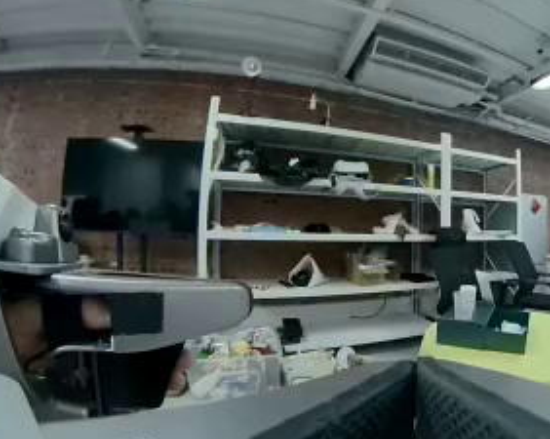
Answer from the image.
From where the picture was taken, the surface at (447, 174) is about 2.4 meters away.
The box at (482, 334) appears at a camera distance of 0.7 meters.
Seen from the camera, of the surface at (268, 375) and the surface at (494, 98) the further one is the surface at (494, 98).
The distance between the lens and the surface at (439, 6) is 1.9 meters.
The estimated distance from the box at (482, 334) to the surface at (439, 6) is 2.6 meters.
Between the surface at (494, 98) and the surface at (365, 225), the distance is 2.3 meters.
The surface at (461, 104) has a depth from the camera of 2.9 meters.
